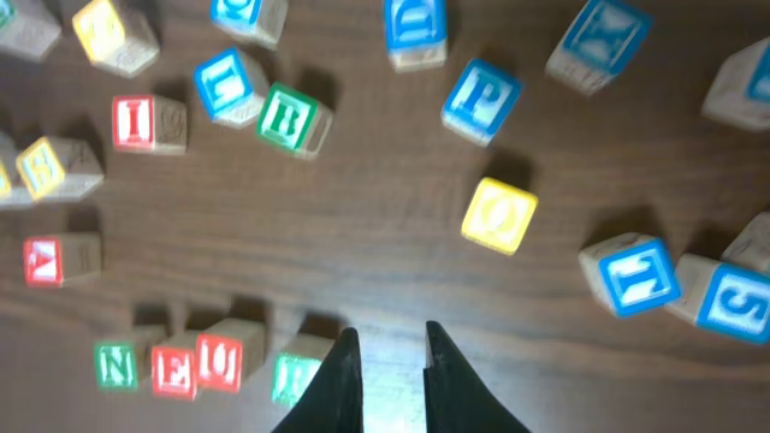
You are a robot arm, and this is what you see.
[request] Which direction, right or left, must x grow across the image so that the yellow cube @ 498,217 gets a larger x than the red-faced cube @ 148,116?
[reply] Right
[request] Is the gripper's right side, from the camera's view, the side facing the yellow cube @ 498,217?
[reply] Yes
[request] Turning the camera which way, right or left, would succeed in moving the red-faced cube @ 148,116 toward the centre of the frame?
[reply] Left
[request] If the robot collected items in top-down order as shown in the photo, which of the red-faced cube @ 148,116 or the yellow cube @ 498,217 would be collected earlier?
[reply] The red-faced cube
